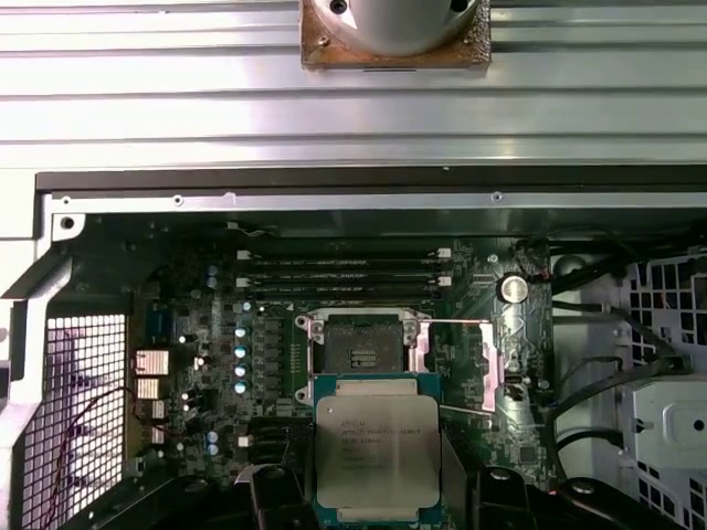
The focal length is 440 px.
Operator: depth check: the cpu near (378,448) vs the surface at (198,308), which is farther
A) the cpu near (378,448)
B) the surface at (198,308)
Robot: B
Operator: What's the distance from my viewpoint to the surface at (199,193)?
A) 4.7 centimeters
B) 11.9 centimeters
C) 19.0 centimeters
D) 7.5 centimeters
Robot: C
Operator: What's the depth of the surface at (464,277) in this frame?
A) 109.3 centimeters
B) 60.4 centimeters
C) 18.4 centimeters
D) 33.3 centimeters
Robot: D
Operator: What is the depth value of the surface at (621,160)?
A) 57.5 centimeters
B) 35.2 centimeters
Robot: B
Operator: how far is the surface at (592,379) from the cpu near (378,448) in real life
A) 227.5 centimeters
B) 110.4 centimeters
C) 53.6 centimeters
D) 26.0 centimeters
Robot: D
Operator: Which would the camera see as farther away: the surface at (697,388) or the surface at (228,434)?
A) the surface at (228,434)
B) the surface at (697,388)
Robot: A
